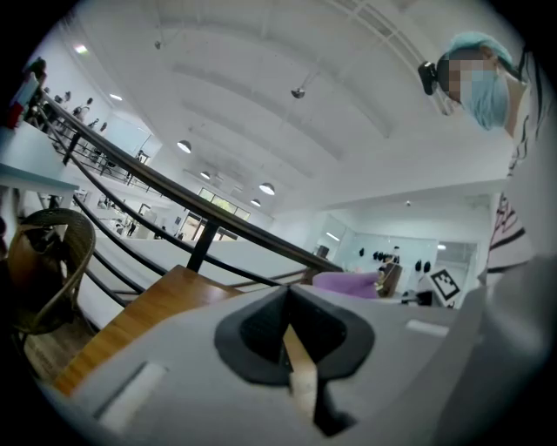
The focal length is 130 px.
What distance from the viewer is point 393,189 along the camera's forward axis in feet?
5.69

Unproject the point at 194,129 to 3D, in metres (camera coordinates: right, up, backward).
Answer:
(-3.460, 3.676, -3.980)

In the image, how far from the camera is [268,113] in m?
3.07

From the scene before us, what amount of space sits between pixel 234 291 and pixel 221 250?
1624mm

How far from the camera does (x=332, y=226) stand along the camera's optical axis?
4.61 metres

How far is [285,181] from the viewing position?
17.570 feet

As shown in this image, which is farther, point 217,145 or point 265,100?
point 217,145

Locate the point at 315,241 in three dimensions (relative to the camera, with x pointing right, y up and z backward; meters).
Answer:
(1.006, -0.588, -3.875)

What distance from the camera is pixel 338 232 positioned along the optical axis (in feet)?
15.25

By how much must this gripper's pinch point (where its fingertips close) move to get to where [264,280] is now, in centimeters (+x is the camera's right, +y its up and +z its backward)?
(-12.4, -31.7, -68.8)

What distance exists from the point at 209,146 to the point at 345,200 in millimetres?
5690

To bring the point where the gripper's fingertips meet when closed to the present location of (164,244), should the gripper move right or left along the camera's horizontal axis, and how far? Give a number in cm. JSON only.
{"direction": "left", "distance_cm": 181.7}

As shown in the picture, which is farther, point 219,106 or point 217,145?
point 217,145

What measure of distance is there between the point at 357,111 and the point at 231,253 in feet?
12.61

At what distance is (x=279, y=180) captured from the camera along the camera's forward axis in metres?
5.42

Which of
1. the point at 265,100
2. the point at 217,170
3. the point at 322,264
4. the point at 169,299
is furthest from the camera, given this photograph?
the point at 217,170

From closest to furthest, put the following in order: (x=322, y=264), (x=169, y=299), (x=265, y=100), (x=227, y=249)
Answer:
(x=169, y=299)
(x=322, y=264)
(x=227, y=249)
(x=265, y=100)

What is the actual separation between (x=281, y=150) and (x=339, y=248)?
4024mm

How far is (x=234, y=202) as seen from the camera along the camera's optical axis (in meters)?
6.54

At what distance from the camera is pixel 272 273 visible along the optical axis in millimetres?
2401

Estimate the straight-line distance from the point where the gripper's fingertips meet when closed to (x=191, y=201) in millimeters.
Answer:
618

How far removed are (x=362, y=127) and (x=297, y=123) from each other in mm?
1707

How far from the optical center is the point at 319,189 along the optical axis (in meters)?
3.85

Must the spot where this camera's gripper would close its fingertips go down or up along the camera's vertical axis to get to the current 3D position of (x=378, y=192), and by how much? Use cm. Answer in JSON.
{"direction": "up", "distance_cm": 59.2}

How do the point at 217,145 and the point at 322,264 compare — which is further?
the point at 217,145

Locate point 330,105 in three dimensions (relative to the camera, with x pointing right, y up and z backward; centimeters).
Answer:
(108.3, 262.9, -228.9)

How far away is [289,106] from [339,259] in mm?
4947
